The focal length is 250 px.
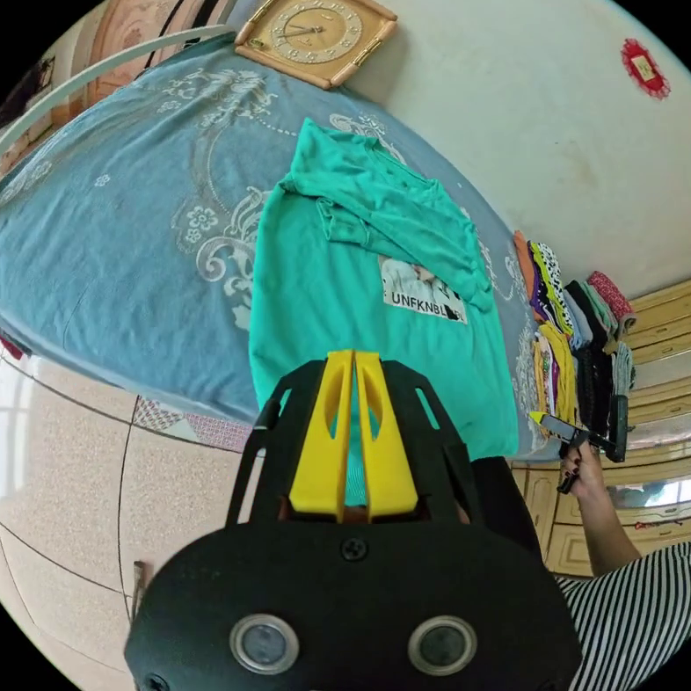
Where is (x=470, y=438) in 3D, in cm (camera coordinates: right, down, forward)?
(33.6, 24.5, 58.1)

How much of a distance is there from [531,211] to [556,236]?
337 millimetres

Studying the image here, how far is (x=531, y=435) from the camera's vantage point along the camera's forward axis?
33.95 inches

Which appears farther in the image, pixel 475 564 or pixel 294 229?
pixel 294 229

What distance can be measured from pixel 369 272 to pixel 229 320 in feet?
1.07

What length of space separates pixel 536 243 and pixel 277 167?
168.1 cm

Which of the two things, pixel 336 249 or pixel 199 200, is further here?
pixel 336 249

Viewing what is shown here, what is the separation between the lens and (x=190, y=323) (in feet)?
1.09

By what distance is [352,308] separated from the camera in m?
0.49

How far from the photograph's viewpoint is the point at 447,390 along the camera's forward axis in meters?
0.58

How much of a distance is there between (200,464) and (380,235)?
1.16m

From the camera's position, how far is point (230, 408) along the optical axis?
392 mm

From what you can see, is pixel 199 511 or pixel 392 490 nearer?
pixel 392 490

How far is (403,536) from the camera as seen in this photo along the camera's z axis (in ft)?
0.15

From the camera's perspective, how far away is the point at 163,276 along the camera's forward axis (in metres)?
0.33

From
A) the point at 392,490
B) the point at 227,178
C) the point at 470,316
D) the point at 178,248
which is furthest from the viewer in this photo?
the point at 470,316

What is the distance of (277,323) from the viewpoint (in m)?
0.39

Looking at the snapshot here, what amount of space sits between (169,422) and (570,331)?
2402 mm

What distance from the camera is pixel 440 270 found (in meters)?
0.69

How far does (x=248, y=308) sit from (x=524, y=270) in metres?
1.65

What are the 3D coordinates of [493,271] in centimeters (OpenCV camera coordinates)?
(69.8, -36.3, 102.3)

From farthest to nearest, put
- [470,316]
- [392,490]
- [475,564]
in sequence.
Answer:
[470,316]
[392,490]
[475,564]

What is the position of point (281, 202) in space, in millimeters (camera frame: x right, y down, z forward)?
(-136, -303, 469)
